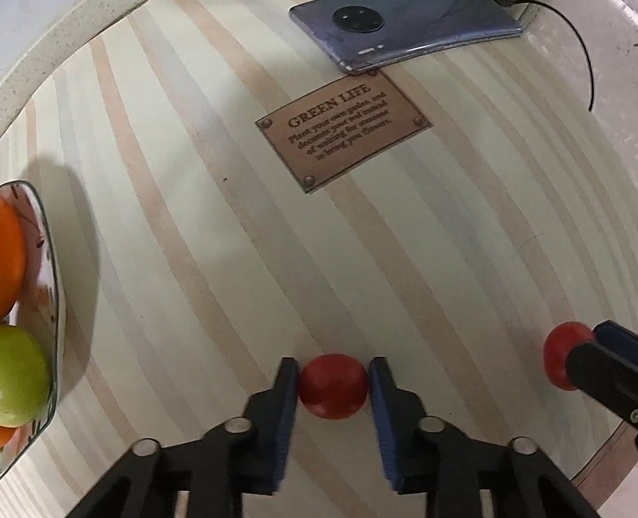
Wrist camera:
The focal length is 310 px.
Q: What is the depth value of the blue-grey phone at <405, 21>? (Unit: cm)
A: 14.4 centimeters
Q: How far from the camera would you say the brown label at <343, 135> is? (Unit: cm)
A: 14.0 centimeters
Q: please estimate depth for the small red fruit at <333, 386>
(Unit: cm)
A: 10.5 centimeters
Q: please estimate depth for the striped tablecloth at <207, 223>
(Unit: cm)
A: 13.6 centimeters
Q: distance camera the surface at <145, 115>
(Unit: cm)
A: 14.7 centimeters
